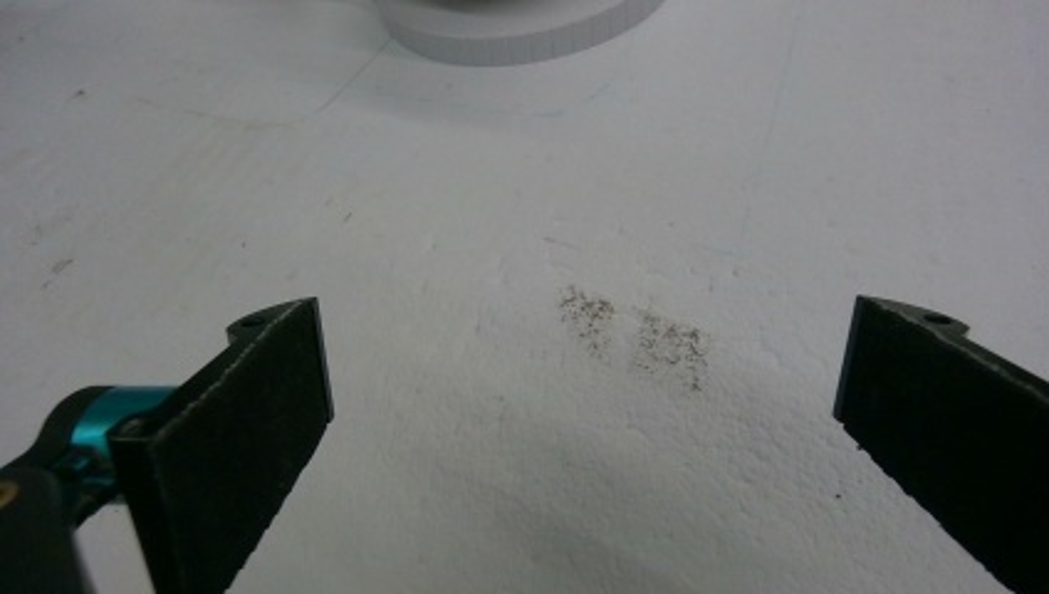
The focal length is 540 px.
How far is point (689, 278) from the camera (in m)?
0.179
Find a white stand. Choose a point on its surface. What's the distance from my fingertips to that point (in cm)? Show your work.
Where the fingertips would meet: pixel (566, 337), depth ≈ 11.2 cm
White stand: pixel (463, 30), depth ≈ 26.1 cm
Ahead = object depth - fingertip depth = 26.1 - 11.2 = 14.9 cm
Right of the fingertips ≈ -3.8 cm
Down from the fingertips ≈ -13.9 cm
Total distance = √(ahead² + right² + down²) = √(14.9² + (-3.8)² + (-13.9)²) = 20.7 cm
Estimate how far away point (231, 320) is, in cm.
19.7
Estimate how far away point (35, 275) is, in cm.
22.6
